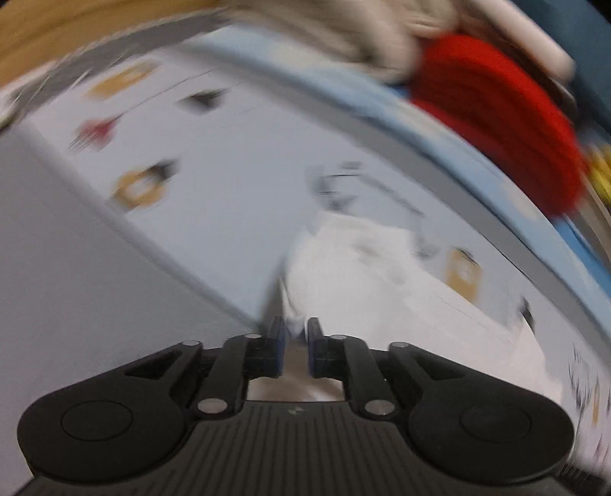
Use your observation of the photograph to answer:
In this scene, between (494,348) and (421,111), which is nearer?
(494,348)

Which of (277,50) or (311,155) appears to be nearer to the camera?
(311,155)

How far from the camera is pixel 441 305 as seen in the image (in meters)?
0.297

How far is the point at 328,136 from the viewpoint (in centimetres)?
39.0

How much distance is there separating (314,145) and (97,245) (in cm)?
29.5

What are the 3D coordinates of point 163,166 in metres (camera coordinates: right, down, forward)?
(-0.150, -0.100, 0.280)

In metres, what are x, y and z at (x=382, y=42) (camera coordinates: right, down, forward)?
(0.174, -0.446, 0.450)

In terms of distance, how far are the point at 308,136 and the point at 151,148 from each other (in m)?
0.212

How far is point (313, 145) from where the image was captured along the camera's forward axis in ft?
1.209

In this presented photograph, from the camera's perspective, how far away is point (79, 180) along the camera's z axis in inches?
9.42

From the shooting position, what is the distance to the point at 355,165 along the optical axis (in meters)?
0.372

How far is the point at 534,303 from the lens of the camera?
36.5cm

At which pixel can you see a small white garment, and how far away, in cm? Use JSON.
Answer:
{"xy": [374, 275], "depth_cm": 25.3}

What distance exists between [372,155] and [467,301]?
0.817ft

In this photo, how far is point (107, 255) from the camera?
21.6cm

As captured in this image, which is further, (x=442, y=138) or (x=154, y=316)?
(x=442, y=138)

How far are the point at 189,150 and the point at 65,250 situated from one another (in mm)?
180

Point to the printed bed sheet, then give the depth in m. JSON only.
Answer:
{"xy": [228, 183], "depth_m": 0.294}

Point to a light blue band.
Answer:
[477, 179]

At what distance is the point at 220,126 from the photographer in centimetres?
33.7
